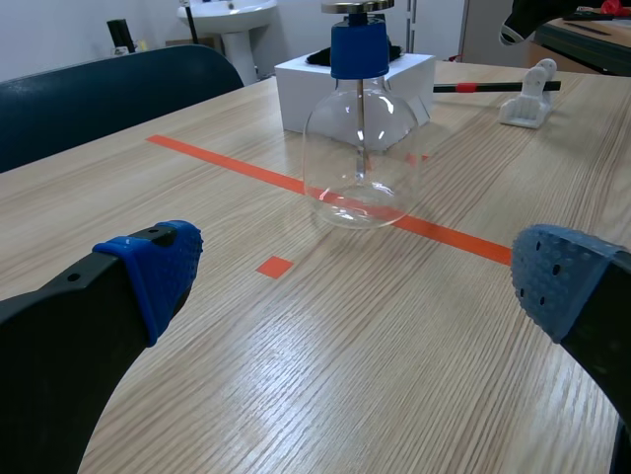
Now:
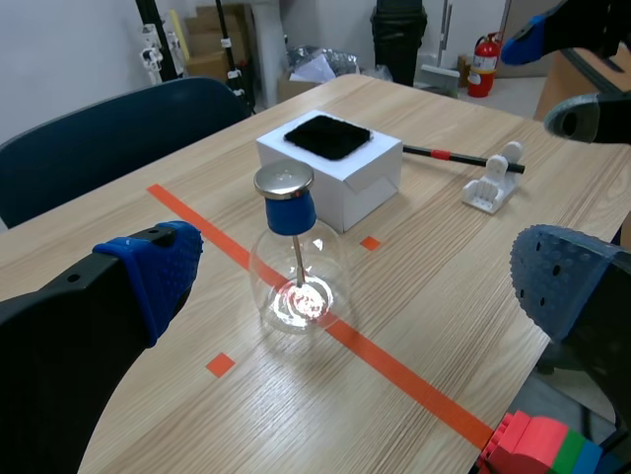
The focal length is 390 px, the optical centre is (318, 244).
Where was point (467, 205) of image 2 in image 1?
[507, 125]
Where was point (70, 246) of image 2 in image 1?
[60, 186]
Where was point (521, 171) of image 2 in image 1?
[557, 88]
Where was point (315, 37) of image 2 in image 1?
hidden
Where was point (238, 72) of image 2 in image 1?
hidden
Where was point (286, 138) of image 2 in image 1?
[309, 61]
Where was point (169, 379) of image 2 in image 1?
[210, 286]
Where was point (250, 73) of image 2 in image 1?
hidden
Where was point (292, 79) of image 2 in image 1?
hidden
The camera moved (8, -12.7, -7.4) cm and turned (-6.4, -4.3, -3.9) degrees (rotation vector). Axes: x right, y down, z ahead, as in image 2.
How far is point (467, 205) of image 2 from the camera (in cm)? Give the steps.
Match in image 1: (507, 125)
Lens distortion: small
Without the rotation = (507, 125) rotated by (6.4, 4.3, 3.9) degrees = (563, 85)
Shift in y = 85 - 205 = -120 px
Pixels from centre = 85 - 244 = -159 px
Depth = (focal length * move down - pixels from centre * move ahead) / shift = (390 * (-12.7) - (-159) * (-7.4)) / (-120) = (-4953 - 1176.6) / (-120) = -6129.6 / (-120) = 51.1 cm
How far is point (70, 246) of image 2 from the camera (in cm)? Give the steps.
Match in image 1: (60, 186)
Lens distortion: small
Without the rotation = (60, 186) rotated by (6.4, 4.3, 3.9) degrees = (100, 128)
Shift in y = 128 - 246 = -118 px
Pixels from centre = 128 - 244 = -116 px
Depth = (focal length * move down - pixels from centre * move ahead) / shift = (390 * (-12.7) - (-116) * (-7.4)) / (-118) = (-4953 - 858.4) / (-118) = -5811.4 / (-118) = 49.2 cm
